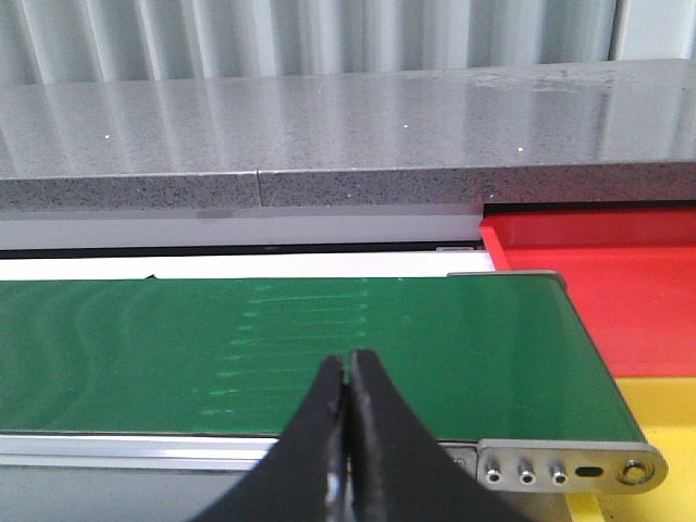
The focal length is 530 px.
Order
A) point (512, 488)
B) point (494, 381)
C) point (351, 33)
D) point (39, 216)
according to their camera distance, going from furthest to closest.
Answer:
point (351, 33) → point (39, 216) → point (494, 381) → point (512, 488)

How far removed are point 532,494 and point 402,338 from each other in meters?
0.10

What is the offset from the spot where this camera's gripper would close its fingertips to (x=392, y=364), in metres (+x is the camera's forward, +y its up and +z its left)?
(0.174, -0.031, -0.021)

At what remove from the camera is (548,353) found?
0.29 metres

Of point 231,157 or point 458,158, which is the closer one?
point 458,158

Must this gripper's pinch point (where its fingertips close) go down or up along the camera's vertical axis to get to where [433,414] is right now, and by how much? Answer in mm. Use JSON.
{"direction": "down", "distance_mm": 47}

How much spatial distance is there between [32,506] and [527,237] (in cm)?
44.5

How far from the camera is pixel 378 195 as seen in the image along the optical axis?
51.7 cm

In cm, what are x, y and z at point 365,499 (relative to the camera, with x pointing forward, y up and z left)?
(8.0, -3.7, -0.2)

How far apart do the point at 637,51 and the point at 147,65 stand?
0.89 m

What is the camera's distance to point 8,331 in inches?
13.49

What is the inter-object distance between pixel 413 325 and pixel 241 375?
0.345 feet

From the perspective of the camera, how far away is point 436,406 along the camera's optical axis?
0.857ft

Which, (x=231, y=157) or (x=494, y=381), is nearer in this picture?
(x=494, y=381)

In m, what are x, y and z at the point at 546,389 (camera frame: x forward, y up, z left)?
(0.267, -0.070, -0.097)

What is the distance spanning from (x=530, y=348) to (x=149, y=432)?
0.20 metres

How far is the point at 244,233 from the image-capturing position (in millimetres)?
574

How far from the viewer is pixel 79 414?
0.889 feet

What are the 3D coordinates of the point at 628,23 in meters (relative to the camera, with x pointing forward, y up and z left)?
(0.905, 0.381, -0.465)

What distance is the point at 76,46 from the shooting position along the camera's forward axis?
102.6cm

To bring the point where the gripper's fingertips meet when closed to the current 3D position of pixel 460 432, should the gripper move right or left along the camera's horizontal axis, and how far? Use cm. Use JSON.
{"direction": "right", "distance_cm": 4.9}

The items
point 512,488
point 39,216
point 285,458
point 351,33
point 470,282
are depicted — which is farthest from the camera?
point 351,33

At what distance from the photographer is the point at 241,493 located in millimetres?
67

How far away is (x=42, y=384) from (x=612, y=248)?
0.48 m

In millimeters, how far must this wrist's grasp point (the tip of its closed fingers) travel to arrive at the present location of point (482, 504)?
56

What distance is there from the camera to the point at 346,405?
9.1cm

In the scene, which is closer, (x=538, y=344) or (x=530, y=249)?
(x=538, y=344)
